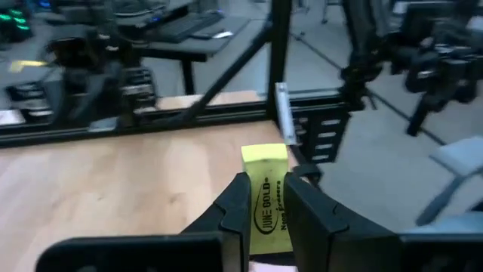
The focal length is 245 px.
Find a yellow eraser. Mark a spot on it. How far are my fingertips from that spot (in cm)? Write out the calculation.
Where the fingertips would meet: at (266, 181), depth ≈ 11.0 cm
Yellow eraser: at (266, 194), depth ≈ 10.3 cm
Forward = object depth − fingertip depth = 10.3 − 11.0 = -0.7 cm
Right of the fingertips ≈ -0.1 cm
Down from the fingertips ≈ 0.5 cm
Straight-line distance = √(forward² + right² + down²) = √((-0.7)² + (-0.1)² + 0.5²) = 0.9 cm
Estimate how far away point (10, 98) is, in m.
0.31
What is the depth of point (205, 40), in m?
0.98
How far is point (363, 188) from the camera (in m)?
1.58
